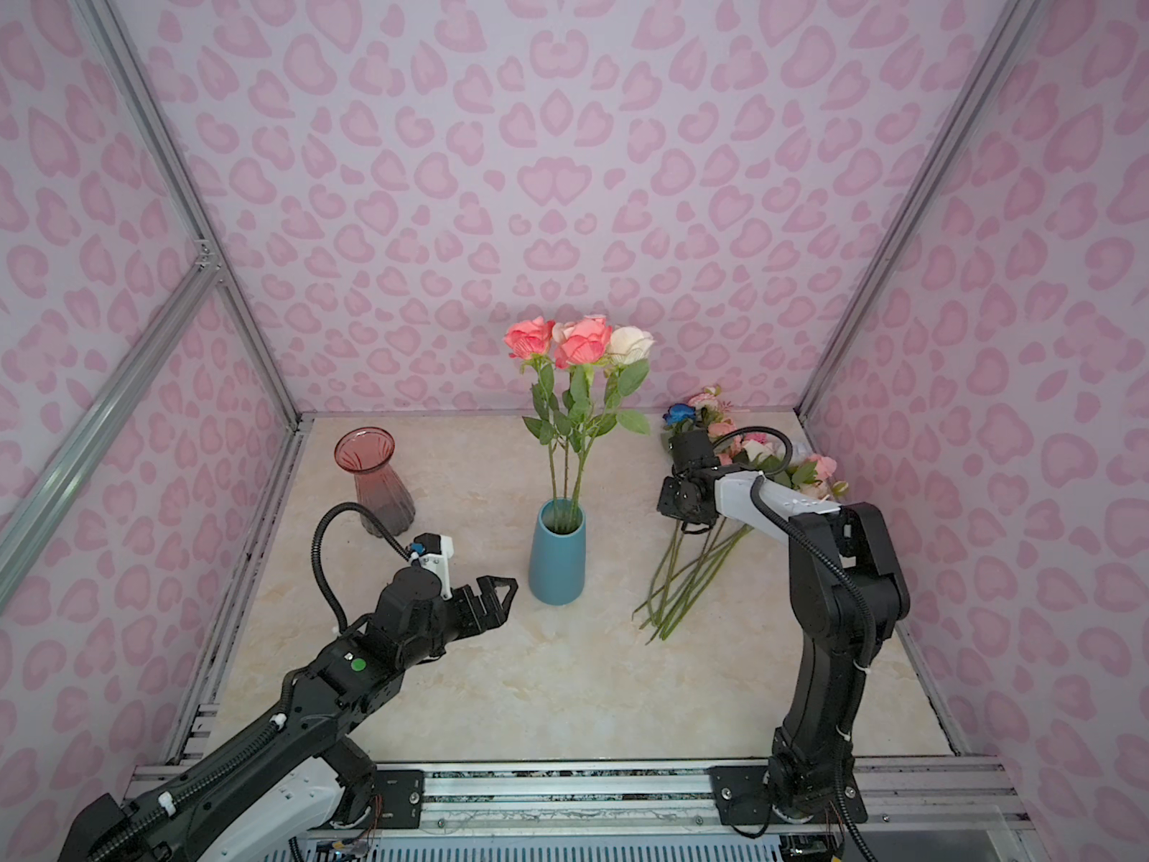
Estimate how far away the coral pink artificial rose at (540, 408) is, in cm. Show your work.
Endpoints: (526, 317), (554, 500)
Real size ≈ 27.0 cm
Size in the image = √((554 − 526)² + (500 − 317)²) = 185 px
Focal length ≈ 540 px
Distance from the camera = focal length × real size / size in the image = 540 × 27.0 / 185 = 78.8 cm
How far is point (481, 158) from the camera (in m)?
0.866
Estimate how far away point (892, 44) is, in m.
0.745
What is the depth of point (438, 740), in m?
0.808
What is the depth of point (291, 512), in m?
1.071
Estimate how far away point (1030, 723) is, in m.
0.737
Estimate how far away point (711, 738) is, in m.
0.813
